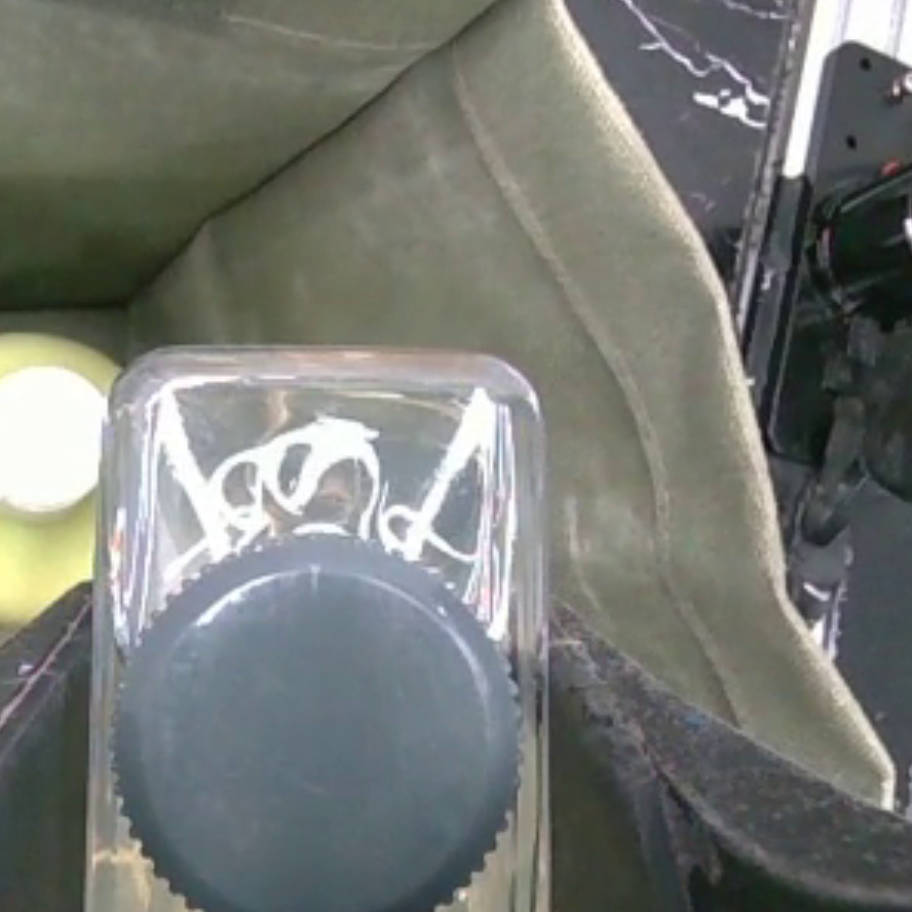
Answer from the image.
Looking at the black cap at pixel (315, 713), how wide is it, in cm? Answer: 3.3 cm.
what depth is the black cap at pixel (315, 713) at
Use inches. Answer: 3.9 in.
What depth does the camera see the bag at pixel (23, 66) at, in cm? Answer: 22.1 cm.
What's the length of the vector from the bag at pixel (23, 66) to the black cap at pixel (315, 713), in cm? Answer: 16.2 cm.
